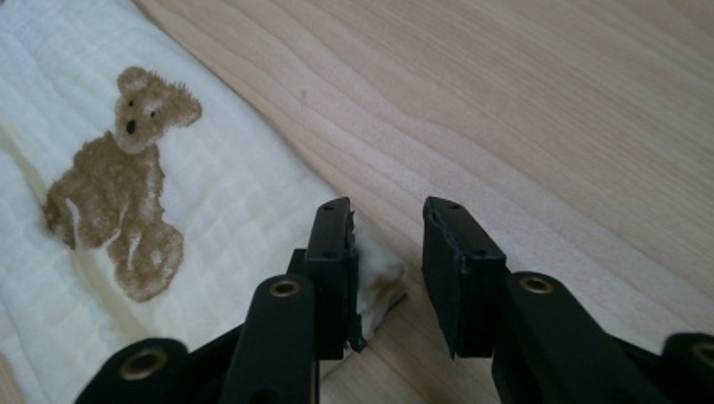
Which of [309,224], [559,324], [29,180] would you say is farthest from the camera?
[29,180]

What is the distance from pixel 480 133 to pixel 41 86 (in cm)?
18.9

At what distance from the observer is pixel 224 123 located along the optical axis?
0.433 ft

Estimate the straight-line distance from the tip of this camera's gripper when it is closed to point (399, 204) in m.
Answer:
0.014

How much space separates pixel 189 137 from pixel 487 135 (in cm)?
10.8

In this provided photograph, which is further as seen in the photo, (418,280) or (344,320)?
(418,280)

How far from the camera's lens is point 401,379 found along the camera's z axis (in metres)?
0.103

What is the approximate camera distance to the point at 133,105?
0.481ft

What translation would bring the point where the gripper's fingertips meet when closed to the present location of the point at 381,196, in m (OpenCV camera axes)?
(0.000, -0.008, 0.014)

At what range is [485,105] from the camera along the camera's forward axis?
0.452 ft

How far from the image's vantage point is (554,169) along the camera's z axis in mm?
125

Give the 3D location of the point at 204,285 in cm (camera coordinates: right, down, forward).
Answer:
(-4.1, 2.3, 9.9)

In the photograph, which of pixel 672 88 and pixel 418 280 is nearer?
pixel 418 280

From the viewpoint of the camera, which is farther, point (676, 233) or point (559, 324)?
point (676, 233)

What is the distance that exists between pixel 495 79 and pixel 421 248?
0.246 ft

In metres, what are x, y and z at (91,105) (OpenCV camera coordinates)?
(-0.108, -0.039, 0.148)

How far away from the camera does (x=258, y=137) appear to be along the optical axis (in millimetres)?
126

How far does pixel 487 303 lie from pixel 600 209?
7.3cm

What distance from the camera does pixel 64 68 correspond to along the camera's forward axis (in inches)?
6.44

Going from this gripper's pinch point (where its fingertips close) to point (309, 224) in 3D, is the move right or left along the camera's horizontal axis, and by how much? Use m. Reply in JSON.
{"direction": "left", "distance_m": 0.022}

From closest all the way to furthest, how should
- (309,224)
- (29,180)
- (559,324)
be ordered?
(559,324), (309,224), (29,180)

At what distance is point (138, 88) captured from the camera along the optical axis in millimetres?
152

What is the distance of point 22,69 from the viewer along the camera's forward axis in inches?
6.53

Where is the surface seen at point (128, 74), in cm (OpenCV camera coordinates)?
(-9.8, -5.5, 15.6)

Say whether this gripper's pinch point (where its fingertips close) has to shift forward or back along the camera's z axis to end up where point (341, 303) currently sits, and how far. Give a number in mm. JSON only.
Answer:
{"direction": "back", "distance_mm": 42}

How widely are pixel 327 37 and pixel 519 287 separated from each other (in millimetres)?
134

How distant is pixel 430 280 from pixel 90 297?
3.60 inches
